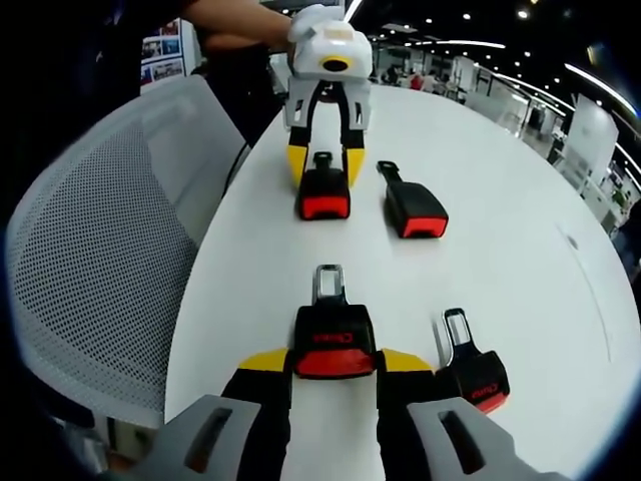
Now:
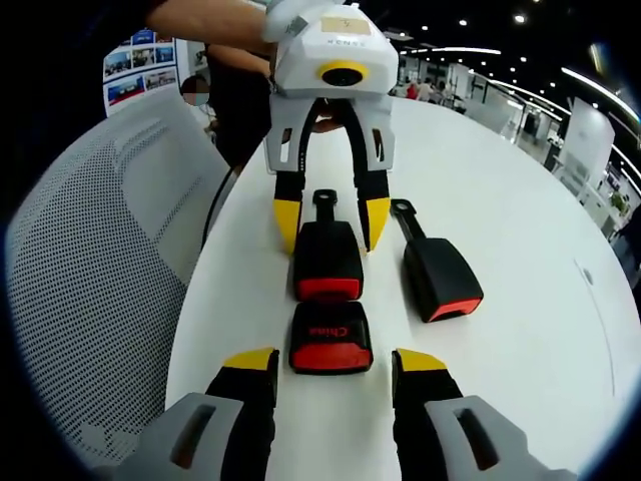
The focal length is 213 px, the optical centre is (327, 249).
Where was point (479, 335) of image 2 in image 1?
[451, 256]
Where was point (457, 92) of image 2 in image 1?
[461, 84]
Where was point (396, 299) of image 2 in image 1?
[378, 223]
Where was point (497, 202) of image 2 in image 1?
[478, 171]
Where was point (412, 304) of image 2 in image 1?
[391, 227]
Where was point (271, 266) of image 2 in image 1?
[281, 201]
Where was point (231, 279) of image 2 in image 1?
[248, 211]
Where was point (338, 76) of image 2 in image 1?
[332, 65]
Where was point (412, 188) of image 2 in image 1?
[398, 155]
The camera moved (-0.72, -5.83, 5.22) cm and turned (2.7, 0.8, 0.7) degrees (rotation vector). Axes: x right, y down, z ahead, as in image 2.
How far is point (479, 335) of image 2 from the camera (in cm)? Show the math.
Match in image 1: (451, 256)
Lens distortion: too large to triangulate
Depth ≈ 13.6 cm
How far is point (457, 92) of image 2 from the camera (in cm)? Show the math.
Match in image 1: (461, 84)
Lens distortion: too large to triangulate
Depth ≈ 356.5 cm
